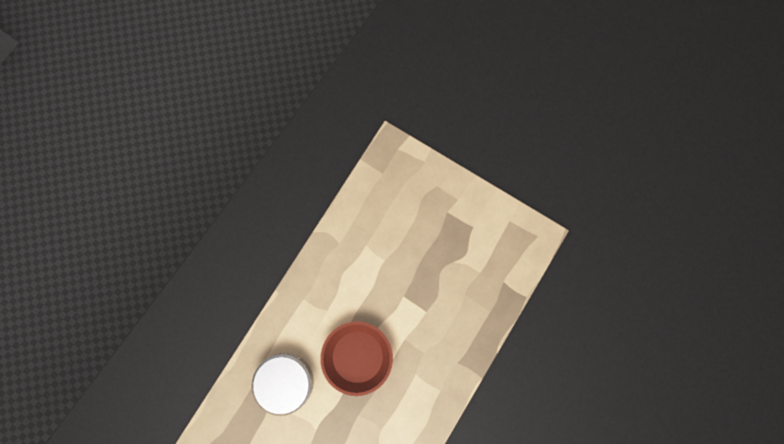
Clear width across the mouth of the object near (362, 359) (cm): 9.6
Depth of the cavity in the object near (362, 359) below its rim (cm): 2.4
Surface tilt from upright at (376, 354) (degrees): 89
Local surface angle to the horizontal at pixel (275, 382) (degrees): 0
